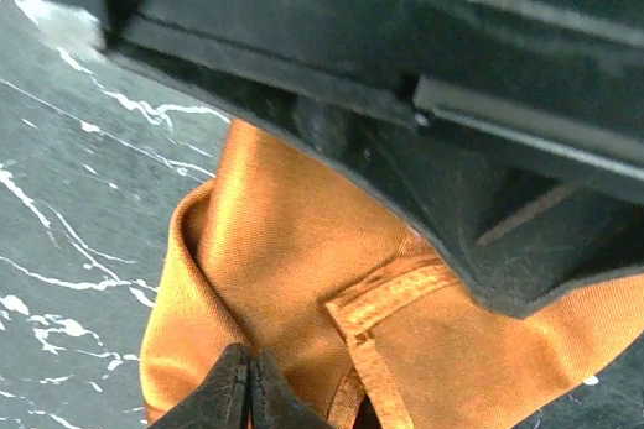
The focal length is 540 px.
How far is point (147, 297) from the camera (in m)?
0.178
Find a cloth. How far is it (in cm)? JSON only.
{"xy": [304, 277], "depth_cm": 15.2}
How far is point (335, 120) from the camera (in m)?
0.089
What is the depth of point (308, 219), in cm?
14.6
